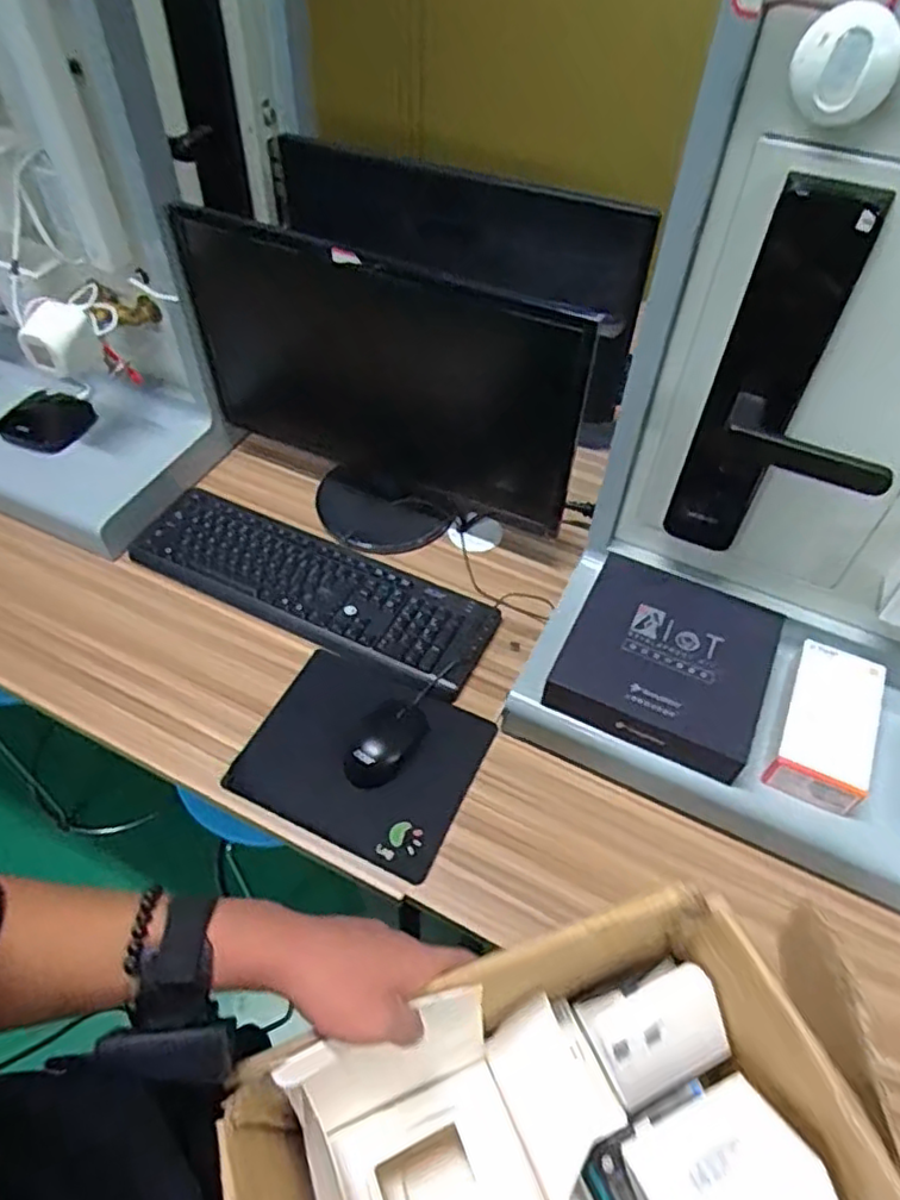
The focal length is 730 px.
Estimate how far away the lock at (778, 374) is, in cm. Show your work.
Edges: (840, 181), (695, 545)
Physical size ≈ 34.6 cm
Apparent size = √((840 - 695)² + (545 - 181)²) = 392 px
Distance = focal length × physical size / apparent size = 730 × 34.6 / 392 = 64.4 cm
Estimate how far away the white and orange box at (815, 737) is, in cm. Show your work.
Edges: (855, 655), (808, 803)
Physical size ≈ 15.6 cm
Apparent size = √((855 - 808)² + (803 - 655)²) = 155 px
Distance = focal length × physical size / apparent size = 730 × 15.6 / 155 = 73.5 cm
